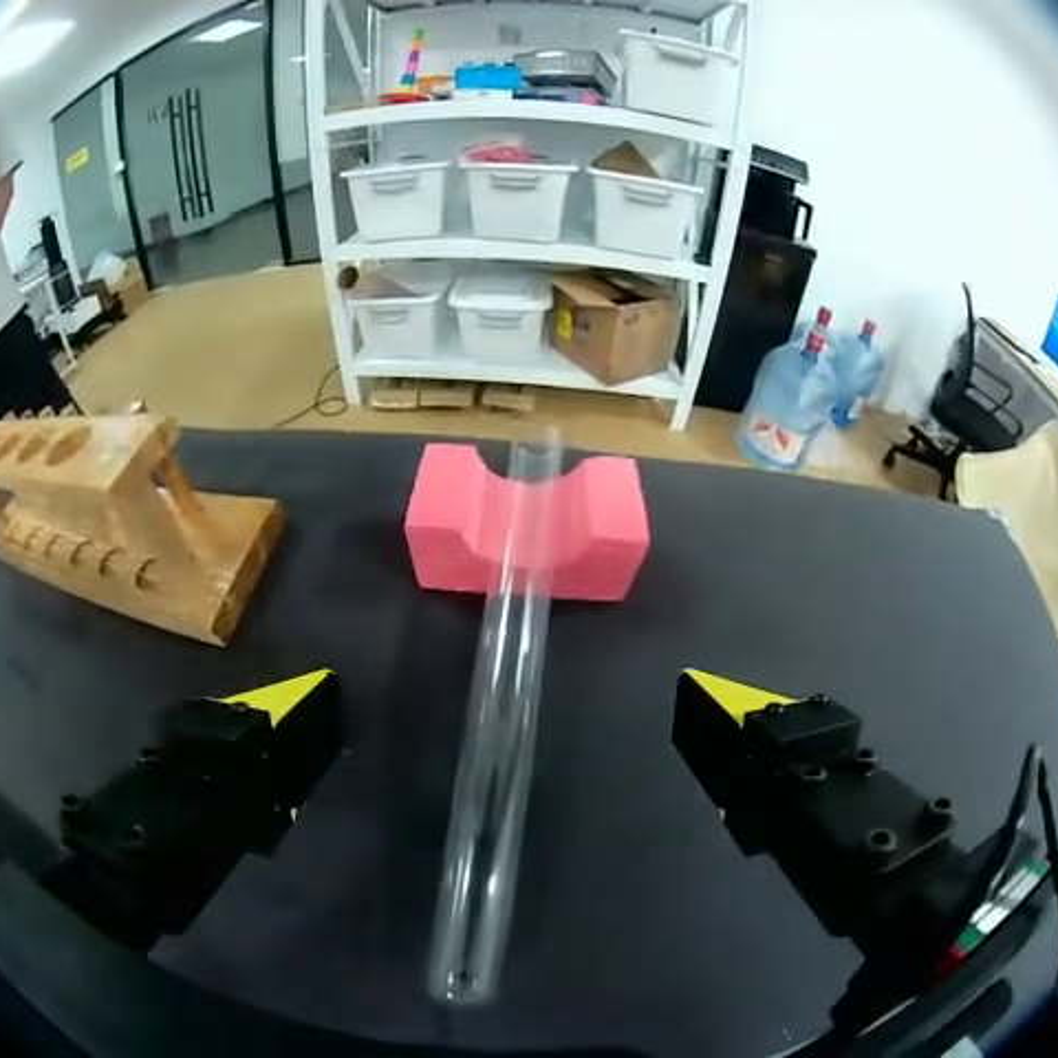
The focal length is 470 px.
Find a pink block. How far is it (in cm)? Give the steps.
Location: (587, 532)
Edges: (407, 515), (648, 533)
Size in pixels = √((648 − 407)² + (533 − 515)²) = 242 px
Real size ≈ 8.2 cm
Depth = focal length × real size ÷ size in pixels = 470 × 8.2 ÷ 242 = 15.9 cm
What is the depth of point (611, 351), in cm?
128.8
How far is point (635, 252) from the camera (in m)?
1.102
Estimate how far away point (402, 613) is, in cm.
16.8
